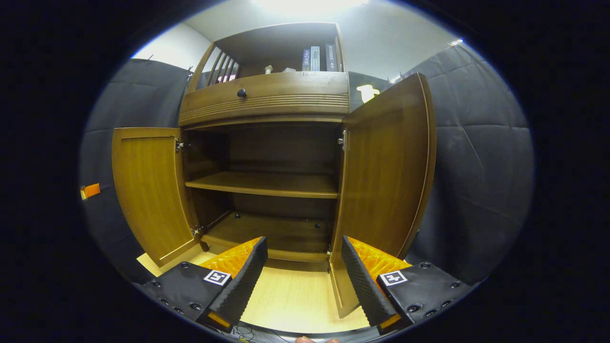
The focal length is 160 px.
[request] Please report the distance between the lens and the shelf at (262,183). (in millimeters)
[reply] 490
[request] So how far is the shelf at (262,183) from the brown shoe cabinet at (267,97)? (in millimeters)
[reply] 301
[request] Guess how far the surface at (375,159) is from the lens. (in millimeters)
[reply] 191
